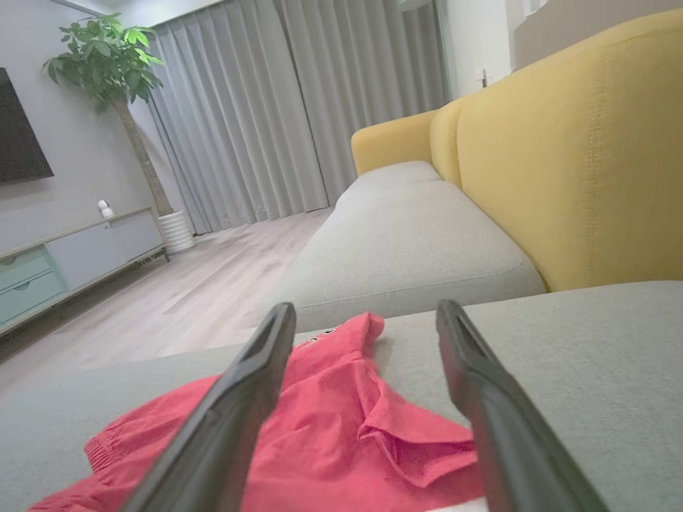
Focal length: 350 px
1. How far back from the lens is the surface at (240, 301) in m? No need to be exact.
1.8 meters
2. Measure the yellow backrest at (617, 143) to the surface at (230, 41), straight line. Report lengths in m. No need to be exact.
4.0 meters
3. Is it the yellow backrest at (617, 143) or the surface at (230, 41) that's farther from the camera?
the surface at (230, 41)
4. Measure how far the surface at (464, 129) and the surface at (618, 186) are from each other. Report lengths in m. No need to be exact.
0.9 meters
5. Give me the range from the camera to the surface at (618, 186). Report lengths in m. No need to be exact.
0.5 meters
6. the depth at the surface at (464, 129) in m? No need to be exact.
1.3 meters
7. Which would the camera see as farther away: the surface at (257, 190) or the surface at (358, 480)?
the surface at (257, 190)
